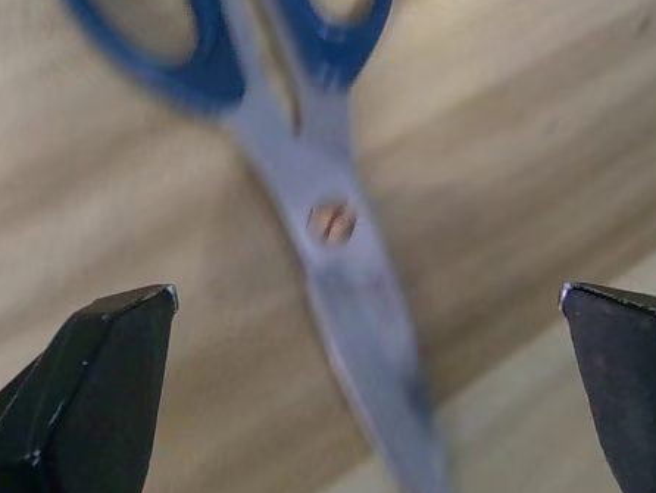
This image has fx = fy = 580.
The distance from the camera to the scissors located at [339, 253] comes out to 12.8 cm.
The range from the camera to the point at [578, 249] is 14.6 cm.
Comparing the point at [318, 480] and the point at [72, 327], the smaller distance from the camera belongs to the point at [72, 327].
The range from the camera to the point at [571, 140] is 15.0 cm.
